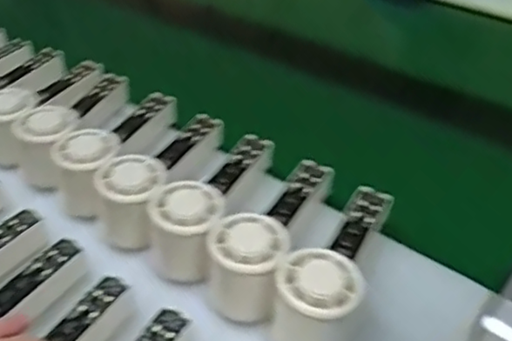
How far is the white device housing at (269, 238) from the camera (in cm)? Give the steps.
Edges: (305, 160), (229, 320)
Physical span ≈ 13.7 cm
Apparent span = √((305 - 229)² + (320 - 160)²) = 177 px
Focal length ≈ 630 px
Distance from the camera = focal length × physical span / apparent span = 630 × 13.7 / 177 = 48.8 cm
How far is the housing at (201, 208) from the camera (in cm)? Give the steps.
Edges: (249, 135), (166, 280)
Physical span ≈ 13.7 cm
Apparent span = √((249 - 166)² + (280 - 135)²) = 167 px
Distance from the camera = focal length × physical span / apparent span = 630 × 13.7 / 167 = 51.7 cm
